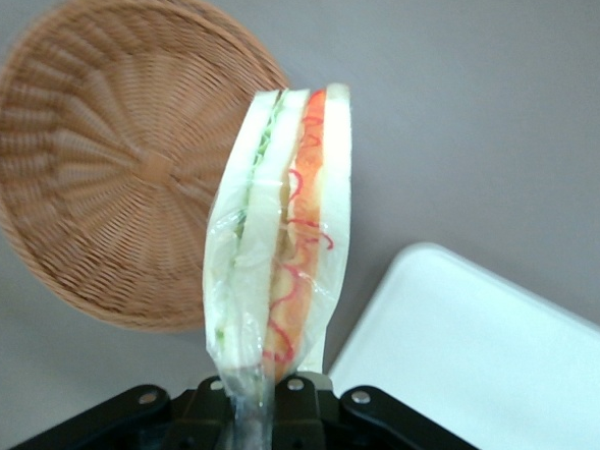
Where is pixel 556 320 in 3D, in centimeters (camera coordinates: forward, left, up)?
(38.5, -25.1, -9.3)

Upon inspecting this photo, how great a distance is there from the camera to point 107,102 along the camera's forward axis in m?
0.368

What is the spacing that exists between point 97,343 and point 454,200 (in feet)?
1.330

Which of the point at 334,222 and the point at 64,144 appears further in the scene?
the point at 64,144

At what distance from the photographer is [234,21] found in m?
0.307

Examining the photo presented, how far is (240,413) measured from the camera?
0.381 feet

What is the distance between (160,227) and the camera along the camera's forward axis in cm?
38.7

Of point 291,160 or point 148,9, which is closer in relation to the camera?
point 291,160

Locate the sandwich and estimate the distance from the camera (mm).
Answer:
[280, 231], 135 mm

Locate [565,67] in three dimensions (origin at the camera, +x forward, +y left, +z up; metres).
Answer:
(0.347, -0.234, 0.138)

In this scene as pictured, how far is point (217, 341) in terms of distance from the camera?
12.2 cm

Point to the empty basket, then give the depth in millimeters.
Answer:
(101, 170), 380 millimeters

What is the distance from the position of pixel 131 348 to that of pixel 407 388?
300 millimetres

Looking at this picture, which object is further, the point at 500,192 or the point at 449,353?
the point at 449,353

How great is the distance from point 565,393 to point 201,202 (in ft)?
1.350

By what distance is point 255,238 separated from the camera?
0.437 ft

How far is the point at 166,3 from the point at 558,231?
1.307 feet

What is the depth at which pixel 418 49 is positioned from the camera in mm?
354

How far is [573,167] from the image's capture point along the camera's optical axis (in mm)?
361

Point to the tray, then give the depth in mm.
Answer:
(478, 353), 397 mm
